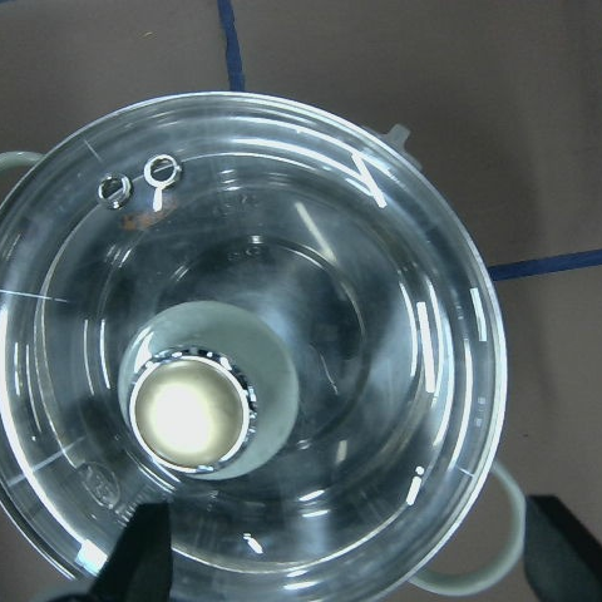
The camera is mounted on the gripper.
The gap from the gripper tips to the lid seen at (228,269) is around 7.9 in.
